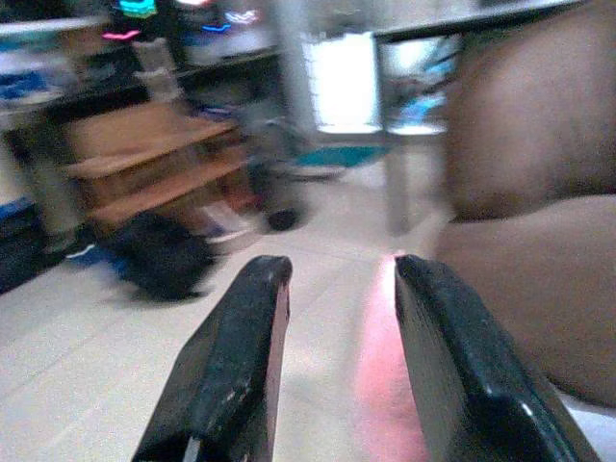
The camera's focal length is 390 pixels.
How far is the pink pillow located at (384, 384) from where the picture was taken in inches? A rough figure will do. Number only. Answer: 23
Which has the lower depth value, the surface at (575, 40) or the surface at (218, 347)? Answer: surface at (218, 347)
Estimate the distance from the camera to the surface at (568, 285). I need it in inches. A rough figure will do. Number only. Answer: 20
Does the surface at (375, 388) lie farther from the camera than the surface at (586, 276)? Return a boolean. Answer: True
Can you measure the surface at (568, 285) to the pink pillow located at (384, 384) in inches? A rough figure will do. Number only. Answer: 11
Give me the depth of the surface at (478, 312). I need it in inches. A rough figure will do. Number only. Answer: 3
